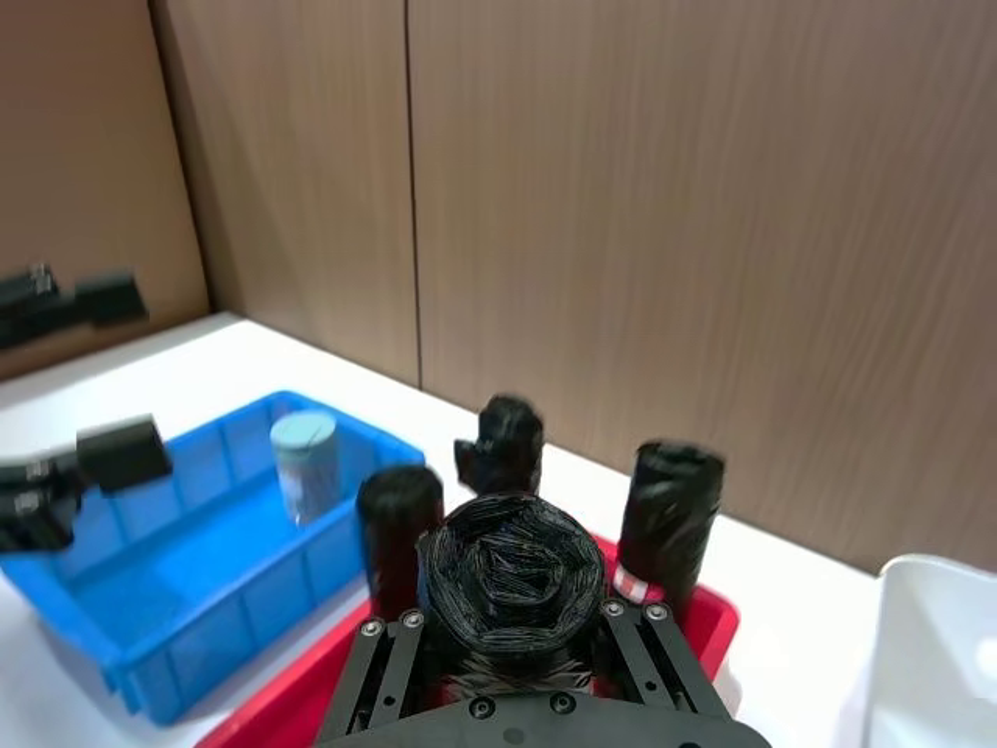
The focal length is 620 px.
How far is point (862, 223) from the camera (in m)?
0.386
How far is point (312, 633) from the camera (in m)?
0.407
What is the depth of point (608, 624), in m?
0.139
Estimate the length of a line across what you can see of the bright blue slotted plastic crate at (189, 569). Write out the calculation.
Actual size ≈ 23.7 cm
Edge pixels: (77, 648), (364, 422)
Size in pixels = √((364 - 77)² + (648 - 422)²) = 365 px
